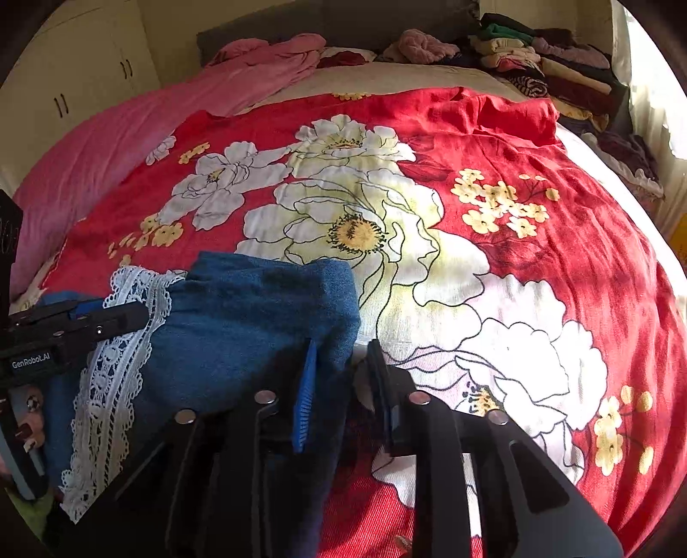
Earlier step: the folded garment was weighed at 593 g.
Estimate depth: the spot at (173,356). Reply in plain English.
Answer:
The camera sees the spot at (173,356) at a depth of 4.6 inches.
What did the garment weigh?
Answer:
593 g
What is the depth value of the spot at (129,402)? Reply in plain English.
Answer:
The spot at (129,402) sits 3.9 inches from the camera.
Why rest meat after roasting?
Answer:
Resting lets the juices settle back through the meat, so less runs out when it's cut.
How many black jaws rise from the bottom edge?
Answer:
Two black jaws rise from the bottom edge.
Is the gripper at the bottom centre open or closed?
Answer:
It's open
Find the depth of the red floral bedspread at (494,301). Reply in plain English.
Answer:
The depth of the red floral bedspread at (494,301) is 5.2 inches.
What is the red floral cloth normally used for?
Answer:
Covering a bed
